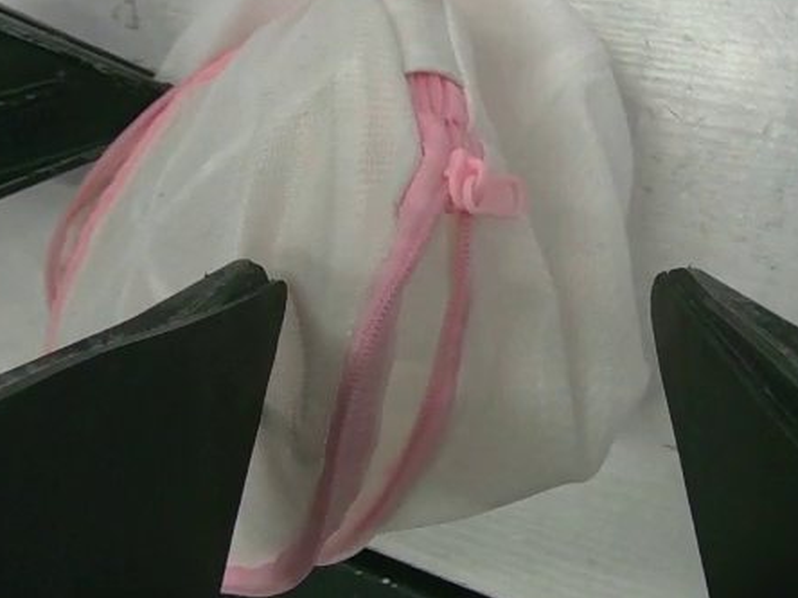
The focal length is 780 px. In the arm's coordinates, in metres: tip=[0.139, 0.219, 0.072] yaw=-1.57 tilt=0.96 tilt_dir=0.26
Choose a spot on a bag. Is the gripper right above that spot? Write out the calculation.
Bag: at (380, 148)
Going straight down, the gripper lands at: (461, 279)
Error right in the picture ≈ -0.012 m
Error up in the picture ≈ 0.024 m
Picture right, in the arm's axes = (cos(yaw), sin(yaw)) = (cos(-1.57), sin(-1.57)) = (0.001, -1.000)
Picture up, in the arm's axes = (-sin(yaw), cos(yaw)) = (1.000, 0.001)
Move = error right · picture right + error up · picture up = -0.012 · (0.001, -1.000) + 0.024 · (1.000, 0.001) = (0.024, 0.012) m
Goal = tip + move = (0.139, 0.219) + (0.024, 0.012) = (0.163, 0.231) m
Length of the move = √(0.024² + 0.012²) = 0.027 m
Lined up (within 0.02 m)? 0.027 ≥ 0.02, so no
